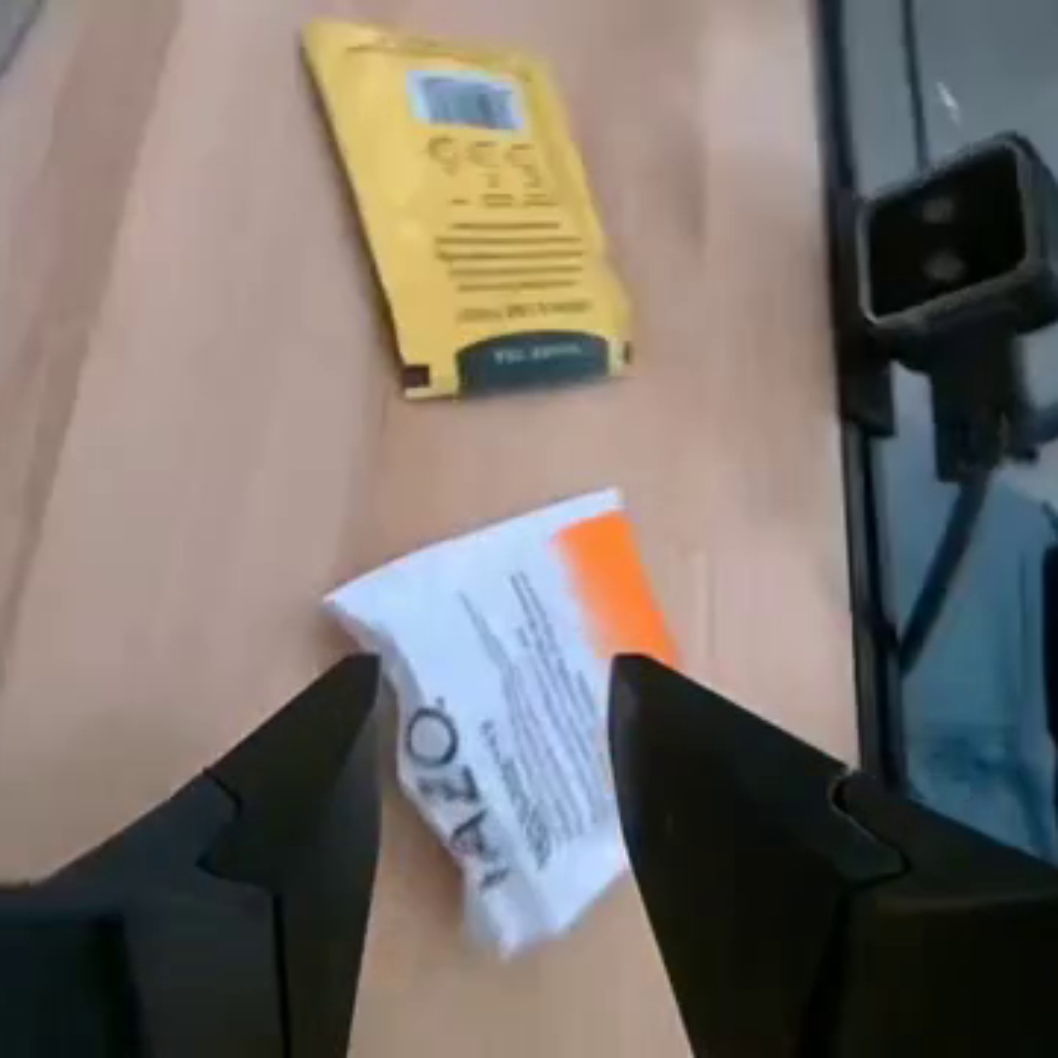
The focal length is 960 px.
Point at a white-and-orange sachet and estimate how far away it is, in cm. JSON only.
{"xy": [512, 715], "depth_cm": 16.3}
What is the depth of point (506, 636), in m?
0.167
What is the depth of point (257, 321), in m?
0.154
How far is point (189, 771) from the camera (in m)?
0.130
